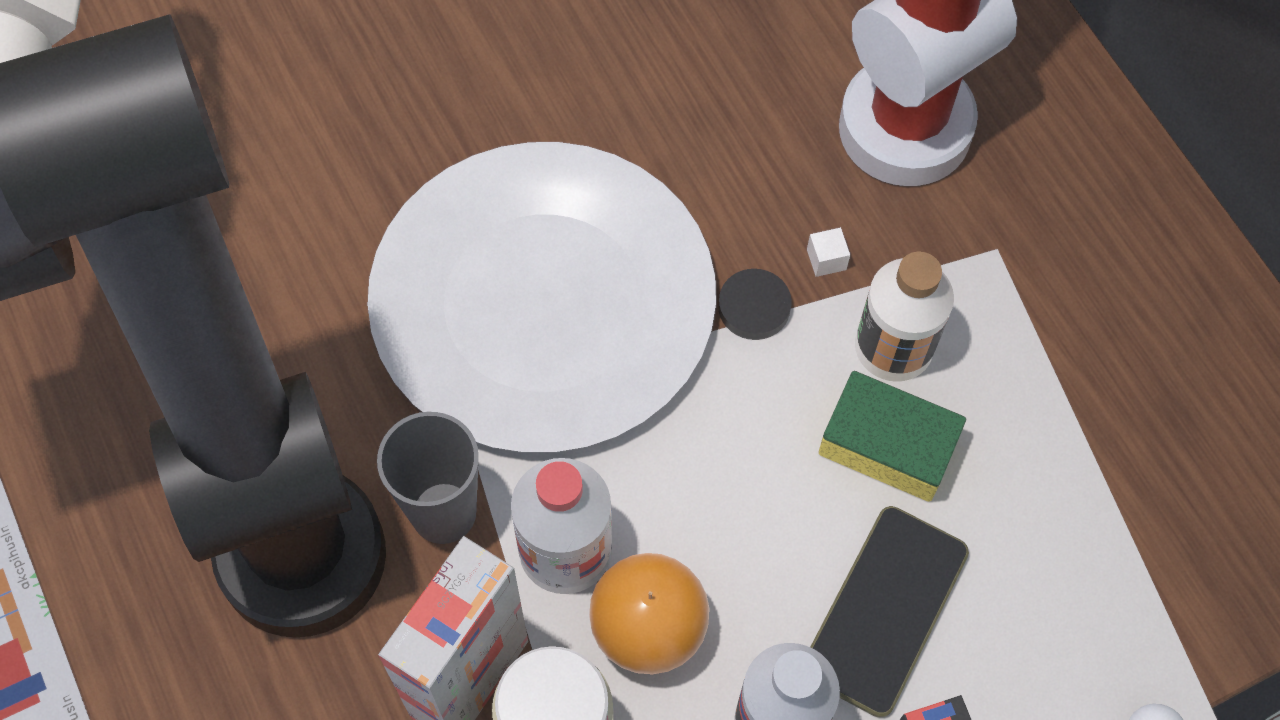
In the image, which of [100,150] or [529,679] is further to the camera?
[529,679]

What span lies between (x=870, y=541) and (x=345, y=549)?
37.2 centimetres

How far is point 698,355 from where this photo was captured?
48.91 inches

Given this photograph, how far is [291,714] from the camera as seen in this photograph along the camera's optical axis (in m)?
1.150

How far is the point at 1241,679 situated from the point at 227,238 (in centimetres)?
82.0

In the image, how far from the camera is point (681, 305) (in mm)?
1268

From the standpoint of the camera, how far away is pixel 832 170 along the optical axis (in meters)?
1.336

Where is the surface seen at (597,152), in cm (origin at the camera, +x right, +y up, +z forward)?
(-3.3, 16.3, 131.5)

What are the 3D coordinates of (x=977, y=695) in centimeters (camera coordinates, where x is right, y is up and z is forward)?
(23.5, -23.3, 116.0)

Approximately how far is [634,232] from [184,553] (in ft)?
1.358

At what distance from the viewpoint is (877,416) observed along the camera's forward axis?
120.5 centimetres

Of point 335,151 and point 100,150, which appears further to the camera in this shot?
point 335,151

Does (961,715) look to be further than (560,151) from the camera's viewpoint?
No

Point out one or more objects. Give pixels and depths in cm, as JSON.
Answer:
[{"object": "bottle", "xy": [904, 317], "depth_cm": 117.6}, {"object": "plate", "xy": [542, 296], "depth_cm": 128.1}]

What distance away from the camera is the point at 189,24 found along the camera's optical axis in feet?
4.555

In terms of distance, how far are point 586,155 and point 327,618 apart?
416mm

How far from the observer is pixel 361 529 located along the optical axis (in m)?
1.170

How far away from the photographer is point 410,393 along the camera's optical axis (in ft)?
4.027
